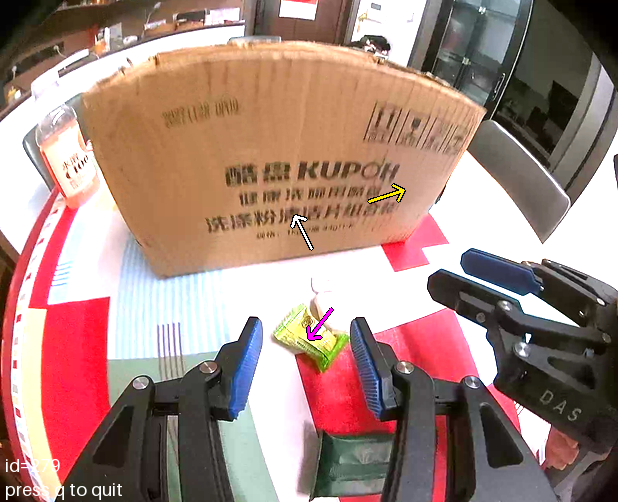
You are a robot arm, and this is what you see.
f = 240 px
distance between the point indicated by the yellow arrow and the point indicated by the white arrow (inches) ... 3.1
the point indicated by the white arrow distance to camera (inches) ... 5.9
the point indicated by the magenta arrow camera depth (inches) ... 5.8
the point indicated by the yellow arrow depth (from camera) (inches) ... 6.1
